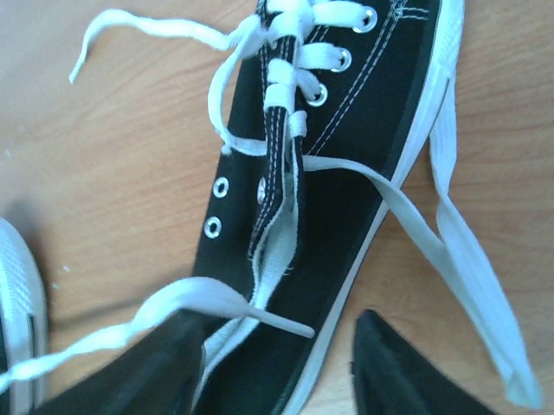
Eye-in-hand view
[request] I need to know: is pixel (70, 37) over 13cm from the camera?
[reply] Yes.
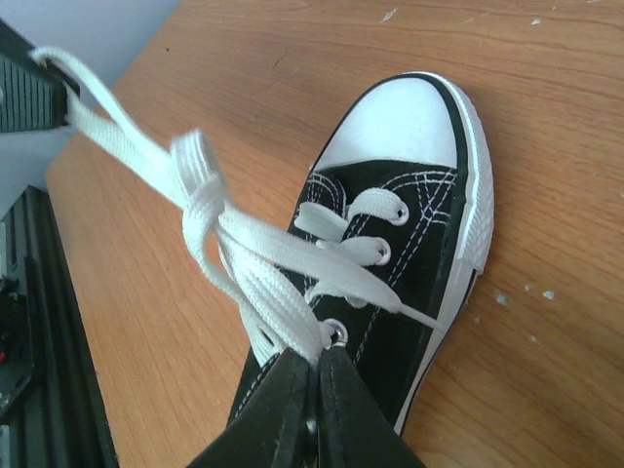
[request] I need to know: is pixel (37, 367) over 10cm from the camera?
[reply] Yes.
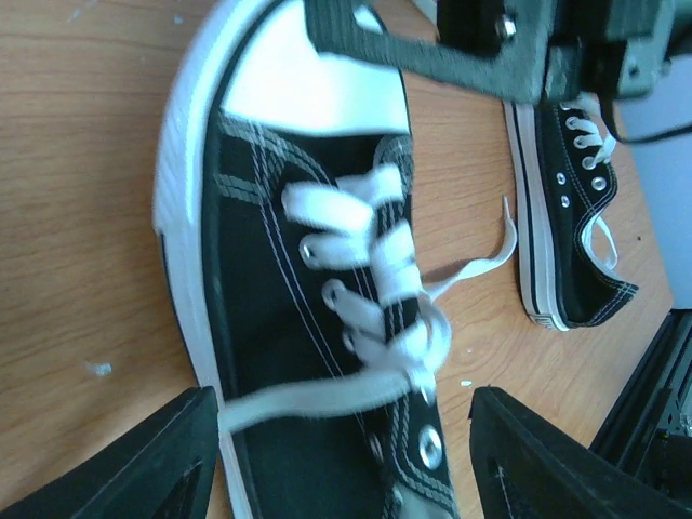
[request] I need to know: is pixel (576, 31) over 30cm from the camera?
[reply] No.
